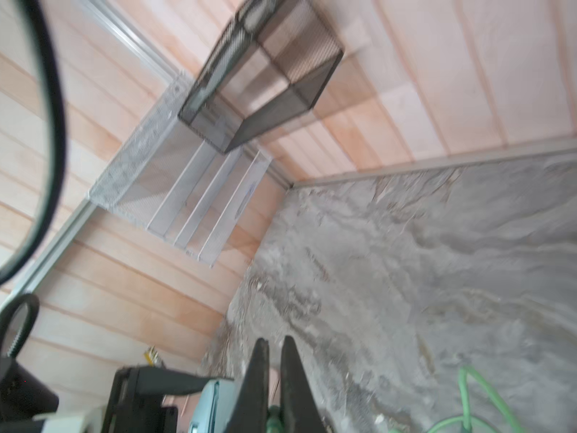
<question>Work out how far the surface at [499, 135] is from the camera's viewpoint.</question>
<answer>40.1 centimetres</answer>
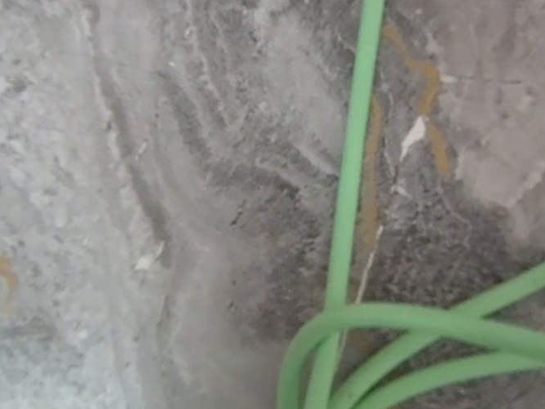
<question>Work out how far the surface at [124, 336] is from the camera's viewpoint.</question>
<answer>10.1 centimetres</answer>
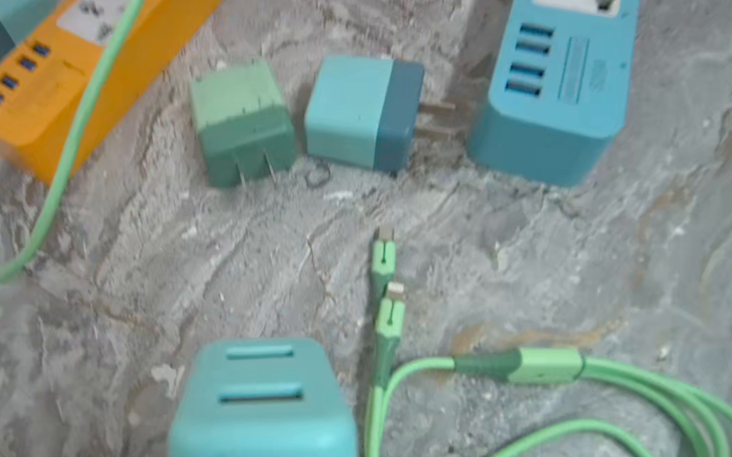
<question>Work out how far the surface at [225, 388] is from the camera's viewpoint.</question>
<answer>6.6 centimetres</answer>
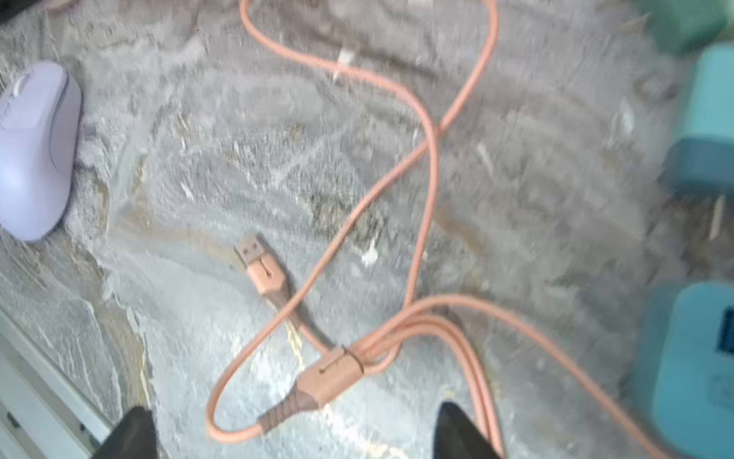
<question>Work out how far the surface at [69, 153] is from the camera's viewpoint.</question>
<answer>28.8 centimetres</answer>
